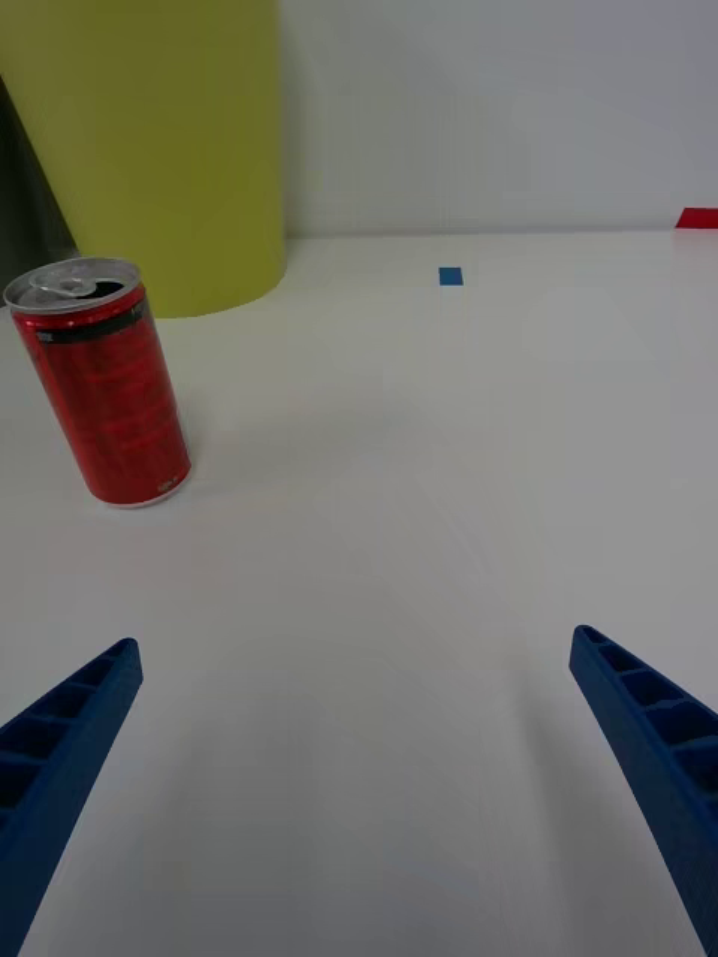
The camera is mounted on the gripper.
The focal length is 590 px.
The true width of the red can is 5.0 centimeters.
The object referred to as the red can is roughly 11.0 centimeters long.
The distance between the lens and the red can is 22.5 centimeters.
